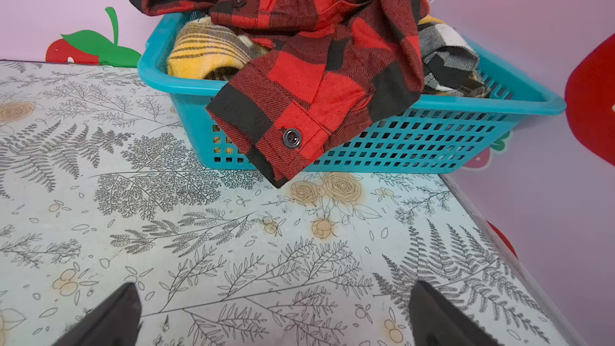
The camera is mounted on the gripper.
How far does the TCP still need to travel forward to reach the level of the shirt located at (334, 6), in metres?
0.185

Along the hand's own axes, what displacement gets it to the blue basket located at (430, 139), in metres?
right by 0.148, down by 0.026, forward by 0.167

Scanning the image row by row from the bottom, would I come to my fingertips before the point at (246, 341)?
no

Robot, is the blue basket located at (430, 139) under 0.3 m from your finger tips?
yes

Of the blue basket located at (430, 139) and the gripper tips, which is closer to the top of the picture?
the blue basket located at (430, 139)

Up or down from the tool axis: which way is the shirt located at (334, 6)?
up

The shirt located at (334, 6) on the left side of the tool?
no

